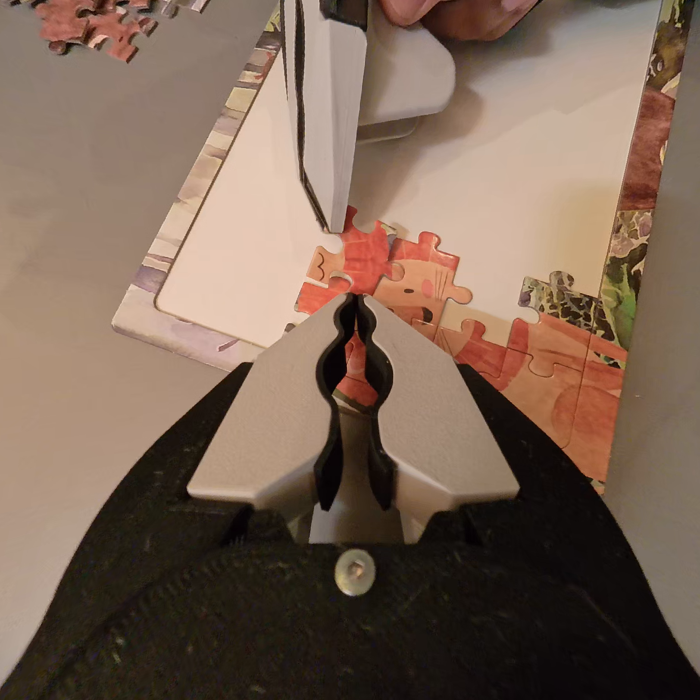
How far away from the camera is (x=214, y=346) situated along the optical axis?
15.5cm

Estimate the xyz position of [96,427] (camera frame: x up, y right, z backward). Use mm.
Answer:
(-32, -106, -152)

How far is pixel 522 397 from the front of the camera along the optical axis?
0.469 ft

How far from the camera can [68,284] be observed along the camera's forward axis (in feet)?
0.54

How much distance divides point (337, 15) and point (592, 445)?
17.4cm

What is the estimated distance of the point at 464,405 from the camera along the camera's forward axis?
0.273ft

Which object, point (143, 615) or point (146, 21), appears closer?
point (143, 615)

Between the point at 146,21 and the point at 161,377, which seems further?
the point at 146,21

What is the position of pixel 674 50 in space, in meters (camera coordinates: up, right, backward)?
(0.157, 0.170, -0.168)

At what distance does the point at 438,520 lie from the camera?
0.199 feet

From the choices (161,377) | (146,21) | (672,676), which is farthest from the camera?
(146,21)

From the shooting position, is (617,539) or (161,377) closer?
(617,539)

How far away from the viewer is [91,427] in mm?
152

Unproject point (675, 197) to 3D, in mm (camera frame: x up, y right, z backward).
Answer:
(72, 153, -154)

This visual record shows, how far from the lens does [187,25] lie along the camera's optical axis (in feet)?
0.62

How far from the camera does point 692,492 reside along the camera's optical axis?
13.2cm

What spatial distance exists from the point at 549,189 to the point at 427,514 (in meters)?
0.16

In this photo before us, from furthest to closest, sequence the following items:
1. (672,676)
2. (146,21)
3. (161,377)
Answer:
1. (146,21)
2. (161,377)
3. (672,676)

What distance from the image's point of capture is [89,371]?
157mm

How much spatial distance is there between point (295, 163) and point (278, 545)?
169mm

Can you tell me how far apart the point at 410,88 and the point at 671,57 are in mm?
160

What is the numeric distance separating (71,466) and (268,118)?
0.605ft

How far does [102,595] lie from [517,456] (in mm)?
75
